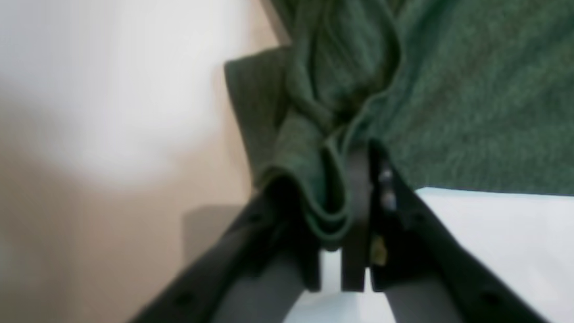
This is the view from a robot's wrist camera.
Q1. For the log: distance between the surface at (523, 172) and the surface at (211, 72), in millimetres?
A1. 132 mm

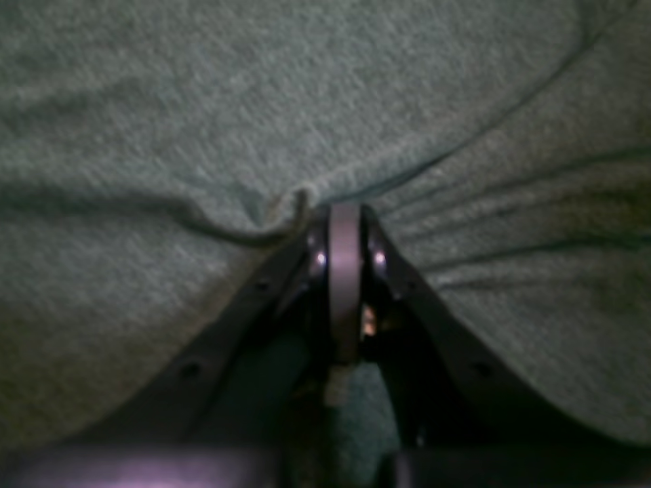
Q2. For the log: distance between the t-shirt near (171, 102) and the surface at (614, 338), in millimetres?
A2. 194 mm

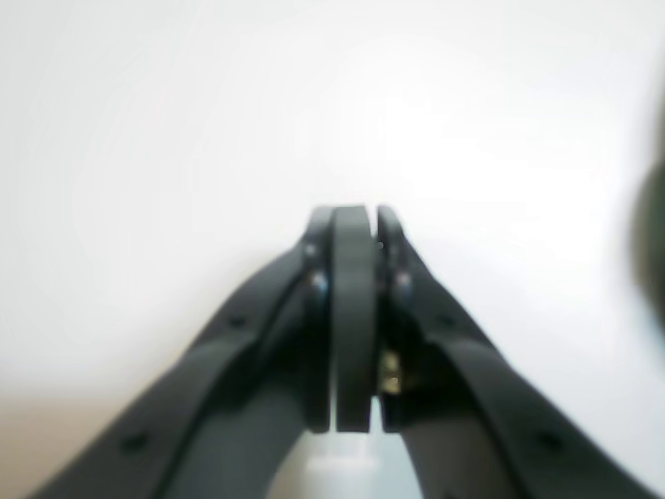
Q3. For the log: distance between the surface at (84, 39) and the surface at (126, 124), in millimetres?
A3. 29 mm

